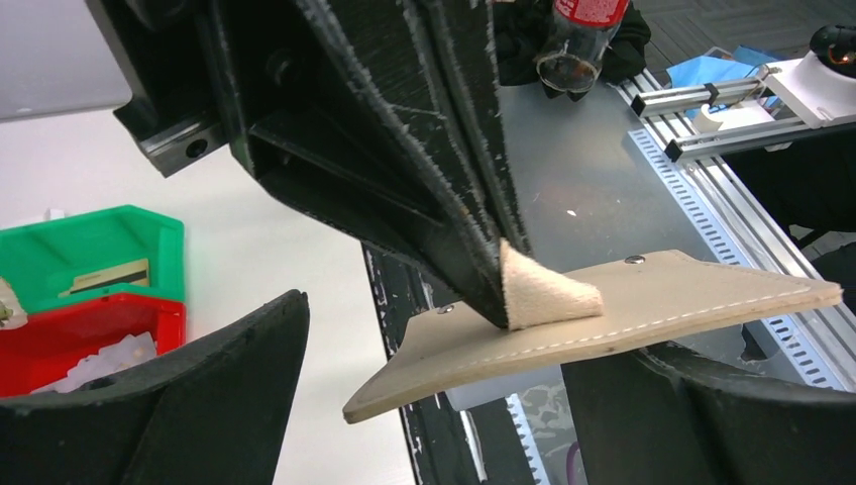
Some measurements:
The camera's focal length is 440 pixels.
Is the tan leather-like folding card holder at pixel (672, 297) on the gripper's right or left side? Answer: Right, judging by the image.
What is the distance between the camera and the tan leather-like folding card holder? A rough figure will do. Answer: That's 10 centimeters.
